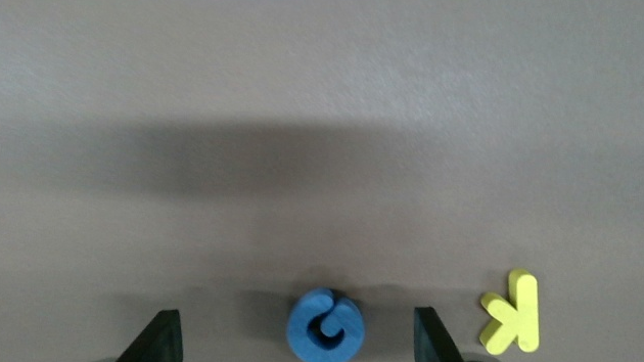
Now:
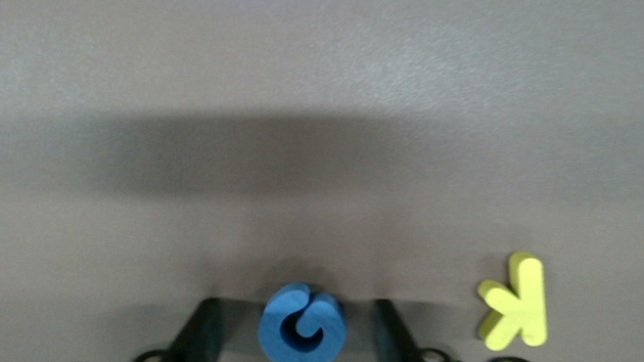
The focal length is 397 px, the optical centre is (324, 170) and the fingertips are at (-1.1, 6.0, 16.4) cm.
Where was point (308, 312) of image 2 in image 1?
[332, 314]
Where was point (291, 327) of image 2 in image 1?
[317, 327]
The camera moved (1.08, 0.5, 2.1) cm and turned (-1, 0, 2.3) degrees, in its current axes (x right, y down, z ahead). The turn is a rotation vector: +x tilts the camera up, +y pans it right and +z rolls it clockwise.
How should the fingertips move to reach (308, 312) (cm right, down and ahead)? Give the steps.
Match in image 1: (332, 314)
Lens distortion: small
Without the rotation = (332, 314) rotated by (1, 0, -2.3) degrees = (338, 306)
Disparity in x = 338 - 308 = 30 px
Pixels from centre = 338 - 324 = 14 px
Depth = (focal length * move right - pixels from centre * move ahead) / disparity = (397 * 1.08 - 14 * 2.1) / 30 = (428.76 - 29.4) / 30 = 399.36 / 30 = 13.3 cm
Right of the camera = (x - centre x) * depth / focal length = (308 - 324) * 13.3 / 397 = -0.5 cm
Down from the camera = (y - centre y) * depth / focal length = (312 - 170) * 13.3 / 397 = 4.8 cm
Offset = (right, down, depth) - fingertips = (-0.5, 4.8, 13.3) - (-1.1, 6.0, 16.4) = (0.6, -1.2, -3.1) cm
Between the fingers? maybe
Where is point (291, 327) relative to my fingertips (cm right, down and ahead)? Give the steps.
Match in image 1: (317, 327)
Lens distortion: small
Without the rotation = (317, 327) rotated by (1, 0, -2.3) degrees = (323, 319)
Disparity in x = 323 - 291 = 32 px
Pixels from centre = 323 - 324 = -1 px
Depth = (focal length * move right - pixels from centre * move ahead) / disparity = (397 * 1.08 - (-1) * 2.1) / 32 = (428.76 - (-2.1)) / 32 = 430.86 / 32 = 13.5 cm
Right of the camera = (x - centre x) * depth / focal length = (291 - 324) * 13.5 / 397 = -1.1 cm
Down from the camera = (y - centre y) * depth / focal length = (327 - 170) * 13.5 / 397 = 5.3 cm
Offset = (right, down, depth) - fingertips = (-1.1, 5.3, 13.5) - (-1.1, 6.0, 16.4) = (0.0, -0.7, -2.9) cm
Between the fingers? maybe
